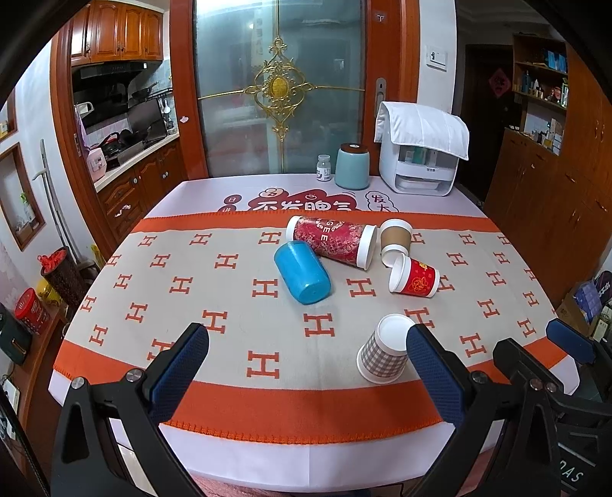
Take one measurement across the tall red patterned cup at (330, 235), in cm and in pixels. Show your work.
Actual size ≈ 7.2 cm
Edge pixels: (328, 257), (333, 219)
Size in the image = √((333 − 328)² + (257 − 219)²) = 38 px
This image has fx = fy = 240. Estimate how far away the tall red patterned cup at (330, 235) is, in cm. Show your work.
Distance = focal length × actual size / size in the image = 240 × 7.2 / 38 = 45.5 cm
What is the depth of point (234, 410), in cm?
25.6
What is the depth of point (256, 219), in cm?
59.8
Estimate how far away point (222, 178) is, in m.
0.839
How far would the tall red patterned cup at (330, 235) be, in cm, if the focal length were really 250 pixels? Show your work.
Distance = focal length × actual size / size in the image = 250 × 7.2 / 38 = 47.4 cm
